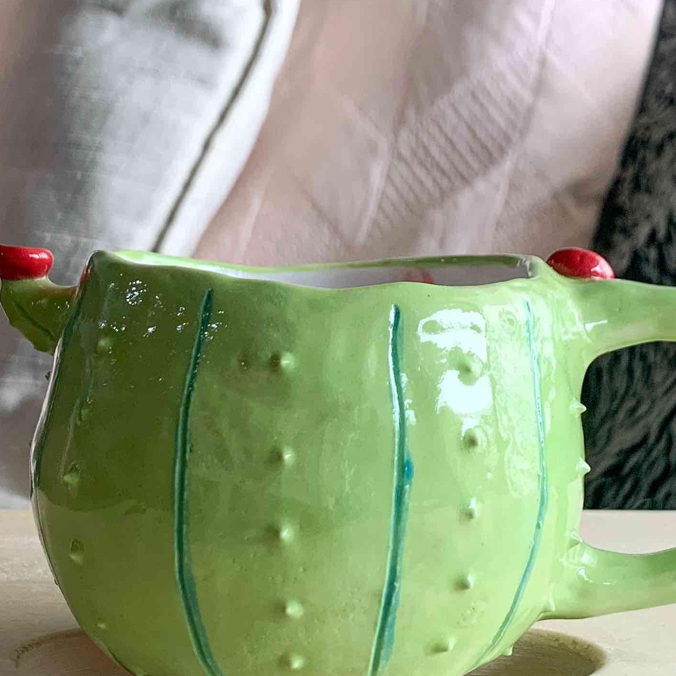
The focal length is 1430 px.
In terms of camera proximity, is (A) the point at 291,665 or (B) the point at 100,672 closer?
(A) the point at 291,665

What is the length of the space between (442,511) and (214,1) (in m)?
0.72

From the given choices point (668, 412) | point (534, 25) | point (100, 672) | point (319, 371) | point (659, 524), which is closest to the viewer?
point (319, 371)

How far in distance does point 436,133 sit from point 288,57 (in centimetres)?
16

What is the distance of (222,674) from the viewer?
14.5 inches

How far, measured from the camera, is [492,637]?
0.38m

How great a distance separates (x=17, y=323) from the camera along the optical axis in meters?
0.44

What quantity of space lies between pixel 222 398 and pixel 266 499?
0.03 m

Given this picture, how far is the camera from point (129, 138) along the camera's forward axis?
0.95m

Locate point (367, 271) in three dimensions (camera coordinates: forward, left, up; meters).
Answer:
(0.45, -0.01, 0.02)

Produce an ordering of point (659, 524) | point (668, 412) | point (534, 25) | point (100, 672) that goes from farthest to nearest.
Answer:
1. point (534, 25)
2. point (668, 412)
3. point (659, 524)
4. point (100, 672)

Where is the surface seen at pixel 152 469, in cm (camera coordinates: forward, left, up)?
(35, 5, -3)

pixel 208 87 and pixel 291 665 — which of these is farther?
pixel 208 87

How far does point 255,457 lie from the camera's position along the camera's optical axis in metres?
0.35

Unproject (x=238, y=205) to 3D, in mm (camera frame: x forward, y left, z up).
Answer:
(1043, 73, 97)

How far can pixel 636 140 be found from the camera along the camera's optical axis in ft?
3.32

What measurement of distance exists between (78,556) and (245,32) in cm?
69

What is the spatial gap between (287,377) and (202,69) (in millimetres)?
670

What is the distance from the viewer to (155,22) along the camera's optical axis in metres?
0.99

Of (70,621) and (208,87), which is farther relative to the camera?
(208,87)

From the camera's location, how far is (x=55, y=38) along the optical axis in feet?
3.26

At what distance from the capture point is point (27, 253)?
1.38ft

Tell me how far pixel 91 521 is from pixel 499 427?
0.35 ft
